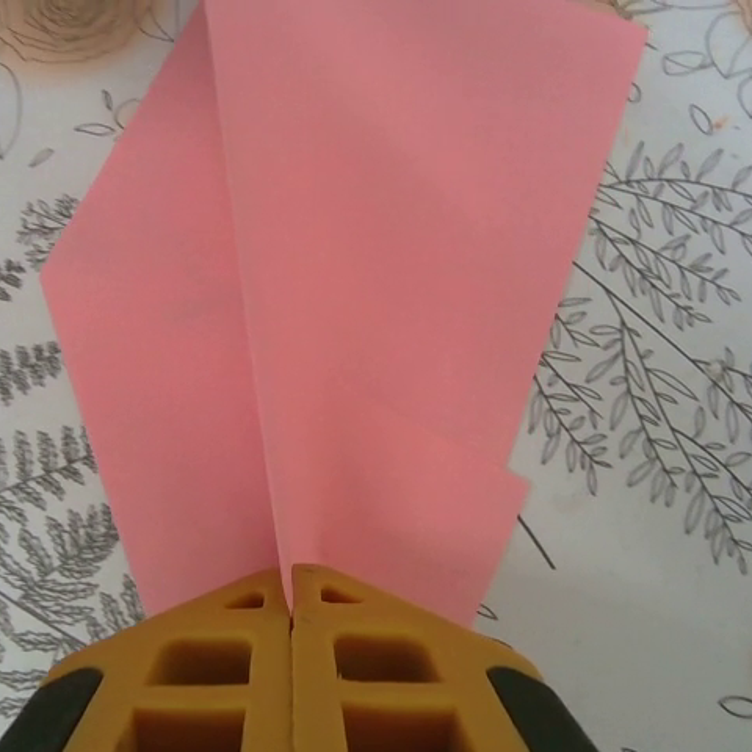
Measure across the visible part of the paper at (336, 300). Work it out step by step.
Real size: about 9.7 cm
Edges: (68, 231), (538, 353)
Size in pixels = sqrt((538 - 68)^2 + (353 - 231)^2) = 486 px
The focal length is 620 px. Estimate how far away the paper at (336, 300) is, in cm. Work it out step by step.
Distance from the camera = focal length * real size / size in pixels = 620 * 9.7 / 486 = 12.4 cm
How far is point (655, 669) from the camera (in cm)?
10.2
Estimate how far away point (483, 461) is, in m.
0.112
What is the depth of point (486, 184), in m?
0.126
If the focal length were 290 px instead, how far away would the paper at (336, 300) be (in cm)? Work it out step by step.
Distance from the camera = focal length * real size / size in pixels = 290 * 9.7 / 486 = 5.8 cm
